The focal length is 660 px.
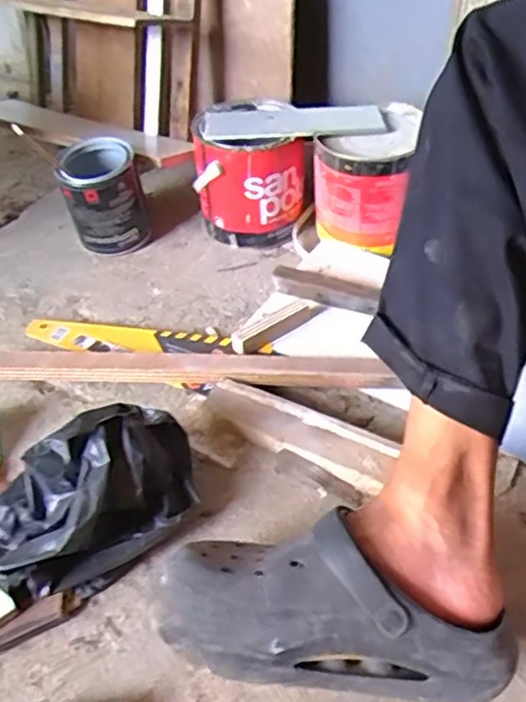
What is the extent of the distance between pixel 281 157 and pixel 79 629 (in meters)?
0.612

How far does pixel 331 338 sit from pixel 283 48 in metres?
0.479

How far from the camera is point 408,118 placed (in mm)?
883

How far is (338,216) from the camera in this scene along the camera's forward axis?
89.6cm

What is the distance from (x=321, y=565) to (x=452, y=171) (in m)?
0.322

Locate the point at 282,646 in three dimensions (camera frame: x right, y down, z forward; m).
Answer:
(0.013, 0.207, 0.466)

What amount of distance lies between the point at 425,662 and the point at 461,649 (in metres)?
0.028

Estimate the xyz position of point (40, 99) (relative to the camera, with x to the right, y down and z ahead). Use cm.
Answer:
(-47.5, -53.5, 138.4)

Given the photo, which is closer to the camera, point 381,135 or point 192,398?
point 192,398

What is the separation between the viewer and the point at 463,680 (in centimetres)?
46.3

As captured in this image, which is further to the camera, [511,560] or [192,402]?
[192,402]

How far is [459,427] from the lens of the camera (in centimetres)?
51.2

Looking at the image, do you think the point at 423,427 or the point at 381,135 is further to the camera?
the point at 381,135

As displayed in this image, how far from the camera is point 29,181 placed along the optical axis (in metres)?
1.170

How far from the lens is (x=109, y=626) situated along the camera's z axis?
56.3 cm

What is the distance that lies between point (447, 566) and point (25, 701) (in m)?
0.344

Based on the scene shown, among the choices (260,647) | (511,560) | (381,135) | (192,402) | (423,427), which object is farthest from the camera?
(381,135)

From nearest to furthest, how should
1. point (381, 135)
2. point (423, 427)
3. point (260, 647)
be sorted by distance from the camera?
point (260, 647) < point (423, 427) < point (381, 135)

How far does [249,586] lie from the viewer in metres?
0.481

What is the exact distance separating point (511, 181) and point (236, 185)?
0.450 meters

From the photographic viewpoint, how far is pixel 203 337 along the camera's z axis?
2.619ft

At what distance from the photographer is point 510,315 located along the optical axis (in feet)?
1.654

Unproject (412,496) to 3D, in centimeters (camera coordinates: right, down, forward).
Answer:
(11.3, 10.9, 49.9)
